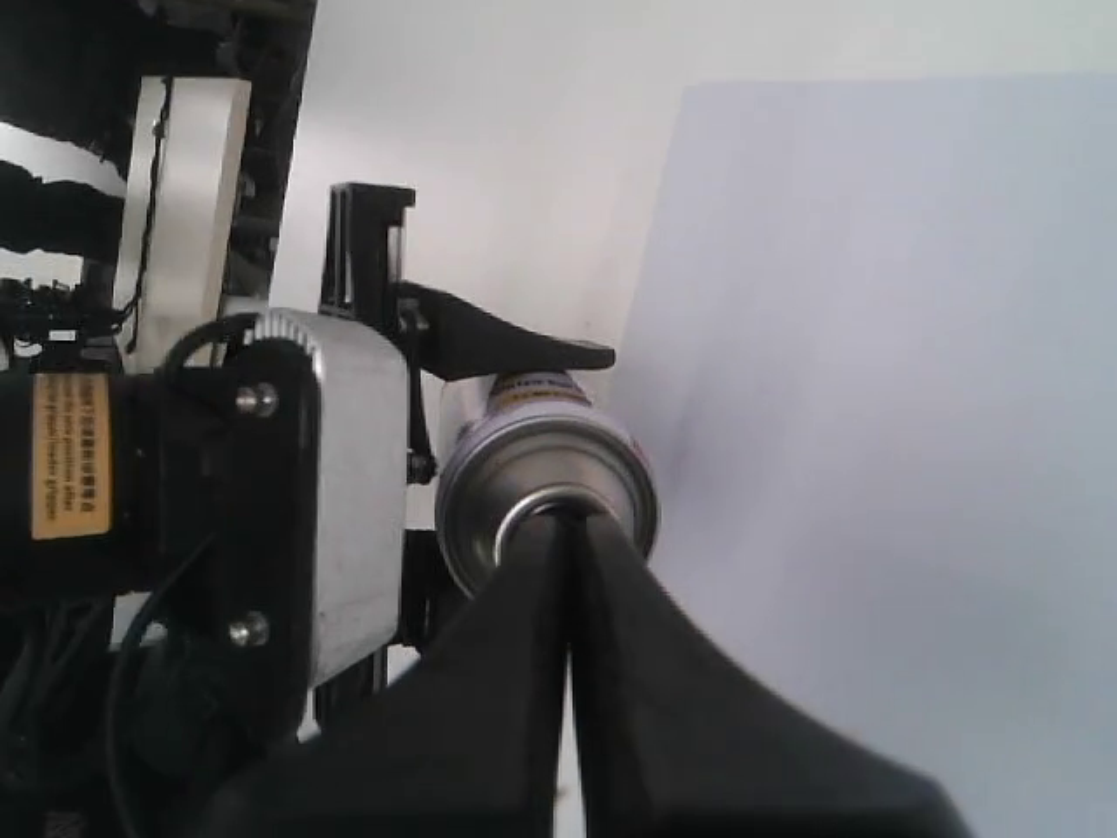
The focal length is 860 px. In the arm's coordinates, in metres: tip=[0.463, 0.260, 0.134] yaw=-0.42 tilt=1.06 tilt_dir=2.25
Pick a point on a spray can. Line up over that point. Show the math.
Spray can: at (529, 449)
Spot straight below the gripper: (1098, 558)
Error right in the picture ≈ -0.101 m
Error up in the picture ≈ 0.022 m
Picture right, in the arm's axes = (cos(yaw), sin(yaw)) = (cos(-0.42), sin(-0.42)) = (0.913, -0.408)
Picture up, in the arm's axes = (-sin(yaw), cos(yaw)) = (0.408, 0.913)
Move = error right * picture right + error up * picture up = -0.101 * (0.913, -0.408) + 0.022 * (0.408, 0.913) = (-0.083, 0.061) m
Target = tip + move = (0.463, 0.260) + (-0.083, 0.061) = (0.380, 0.321) m
Distance to move = sqrt((-0.083)^2 + 0.061^2) = 0.103 m
Lined up before the move (within 0.02 m)? 0.103 >= 0.02, so no
